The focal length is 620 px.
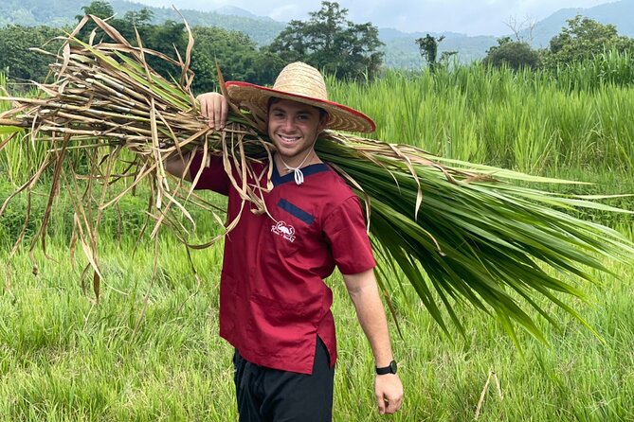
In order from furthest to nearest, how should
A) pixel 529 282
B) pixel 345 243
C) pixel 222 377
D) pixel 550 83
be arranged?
pixel 550 83 → pixel 222 377 → pixel 529 282 → pixel 345 243

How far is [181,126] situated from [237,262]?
43 centimetres

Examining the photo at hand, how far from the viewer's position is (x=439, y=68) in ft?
29.2

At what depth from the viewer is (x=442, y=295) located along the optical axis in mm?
2098

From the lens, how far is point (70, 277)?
3.72 meters

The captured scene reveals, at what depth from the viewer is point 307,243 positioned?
1.67m

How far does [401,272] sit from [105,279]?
1804mm

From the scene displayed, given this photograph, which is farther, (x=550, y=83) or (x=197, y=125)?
(x=550, y=83)

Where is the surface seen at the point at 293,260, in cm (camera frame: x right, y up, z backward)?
(-6, -13, -167)

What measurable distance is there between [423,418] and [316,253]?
1.01 m

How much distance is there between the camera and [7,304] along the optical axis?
3.22 metres

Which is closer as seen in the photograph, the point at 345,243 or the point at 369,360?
the point at 345,243

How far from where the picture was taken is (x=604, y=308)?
115 inches

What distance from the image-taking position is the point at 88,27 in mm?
23250

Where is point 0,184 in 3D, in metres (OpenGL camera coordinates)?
(-3.04, 0.26, -5.92)

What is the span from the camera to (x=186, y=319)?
10.6 ft

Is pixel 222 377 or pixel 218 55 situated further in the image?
pixel 218 55

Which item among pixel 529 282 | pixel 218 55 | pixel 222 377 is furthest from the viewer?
pixel 218 55

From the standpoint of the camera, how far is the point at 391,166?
1.96 meters

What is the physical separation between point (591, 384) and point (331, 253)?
48.0 inches

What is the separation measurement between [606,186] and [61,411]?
5004 millimetres

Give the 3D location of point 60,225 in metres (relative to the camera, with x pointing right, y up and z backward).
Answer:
(-2.07, -0.12, -4.96)

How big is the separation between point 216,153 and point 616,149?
587 centimetres
